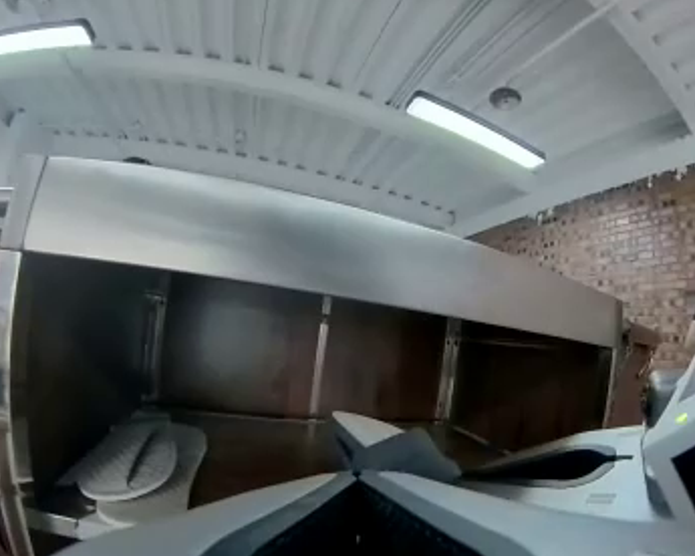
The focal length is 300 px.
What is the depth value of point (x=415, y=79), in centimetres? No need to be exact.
approximately 221 centimetres
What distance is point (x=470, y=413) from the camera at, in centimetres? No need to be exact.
approximately 66 centimetres
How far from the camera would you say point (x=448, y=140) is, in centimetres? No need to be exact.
approximately 270 centimetres
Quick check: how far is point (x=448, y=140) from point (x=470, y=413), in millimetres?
approximately 2684 millimetres
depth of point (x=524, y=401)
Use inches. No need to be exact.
approximately 21 inches
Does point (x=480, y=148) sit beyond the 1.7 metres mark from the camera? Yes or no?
yes
